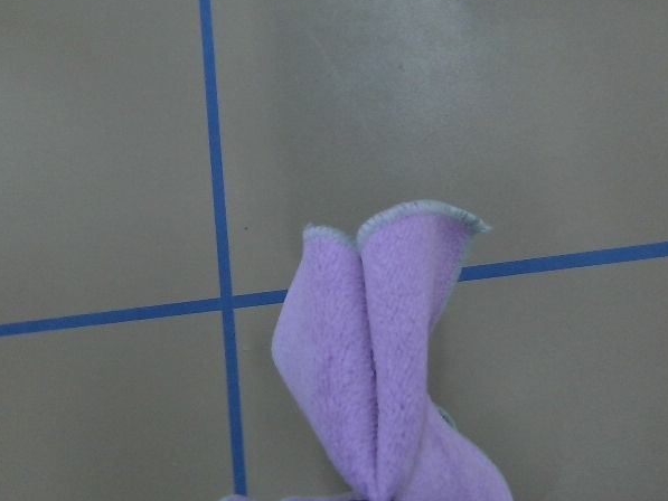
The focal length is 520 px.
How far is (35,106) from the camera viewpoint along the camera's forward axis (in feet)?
1.501

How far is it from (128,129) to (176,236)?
0.340ft

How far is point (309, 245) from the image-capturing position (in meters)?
0.202

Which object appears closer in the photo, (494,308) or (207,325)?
(494,308)

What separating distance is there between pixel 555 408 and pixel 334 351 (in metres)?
0.245

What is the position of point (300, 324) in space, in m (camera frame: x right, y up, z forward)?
(-0.013, -0.028, 0.198)

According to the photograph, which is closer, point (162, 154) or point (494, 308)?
point (494, 308)

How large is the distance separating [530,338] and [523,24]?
232 millimetres

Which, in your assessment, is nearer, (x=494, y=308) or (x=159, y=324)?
(x=494, y=308)

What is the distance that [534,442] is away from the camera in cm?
35.9

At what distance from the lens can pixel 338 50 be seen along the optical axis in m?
0.409

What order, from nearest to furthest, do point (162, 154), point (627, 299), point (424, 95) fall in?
point (627, 299) → point (424, 95) → point (162, 154)

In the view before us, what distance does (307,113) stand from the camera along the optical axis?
1.344 ft

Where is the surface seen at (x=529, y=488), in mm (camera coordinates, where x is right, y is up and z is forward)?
(135, -164, 357)

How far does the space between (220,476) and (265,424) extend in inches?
2.11

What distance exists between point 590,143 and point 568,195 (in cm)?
4.0

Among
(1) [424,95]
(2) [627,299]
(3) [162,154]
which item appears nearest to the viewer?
(2) [627,299]

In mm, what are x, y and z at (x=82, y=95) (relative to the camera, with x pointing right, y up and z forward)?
(-219, 135, 449)

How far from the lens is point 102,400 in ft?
1.380

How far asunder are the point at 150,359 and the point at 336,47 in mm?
290

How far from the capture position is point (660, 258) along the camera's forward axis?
354 millimetres

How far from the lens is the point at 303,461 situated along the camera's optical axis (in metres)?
0.386

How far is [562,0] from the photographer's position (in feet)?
1.250
